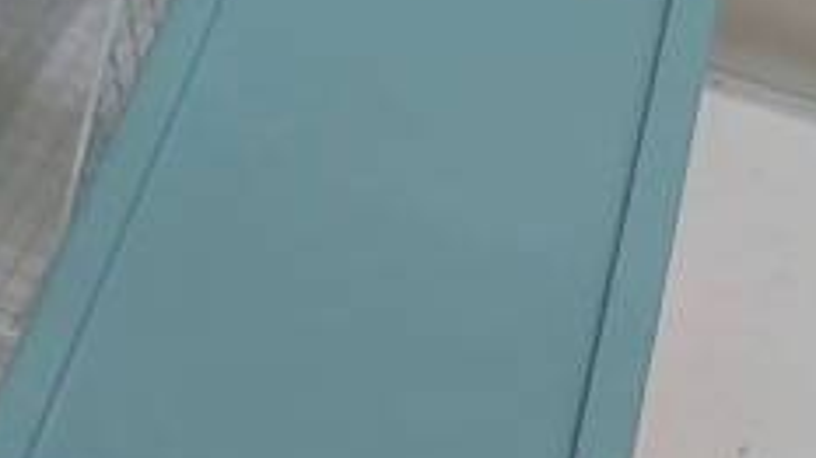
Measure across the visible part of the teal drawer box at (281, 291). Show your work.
Physical size ≈ 15.9 cm
Edges: (66, 250), (647, 363)
Size in the image = sqrt((647 - 66)^2 + (363 - 250)^2) = 592 px
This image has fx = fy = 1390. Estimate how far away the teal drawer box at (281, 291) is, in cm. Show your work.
Depth = focal length * physical size / size in the image = 1390 * 15.9 / 592 = 37.3 cm
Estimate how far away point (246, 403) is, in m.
0.36
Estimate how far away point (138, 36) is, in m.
0.60
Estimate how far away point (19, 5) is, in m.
0.61
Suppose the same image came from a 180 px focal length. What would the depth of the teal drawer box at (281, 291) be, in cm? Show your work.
Depth = focal length * physical size / size in the image = 180 * 15.9 / 592 = 4.8 cm
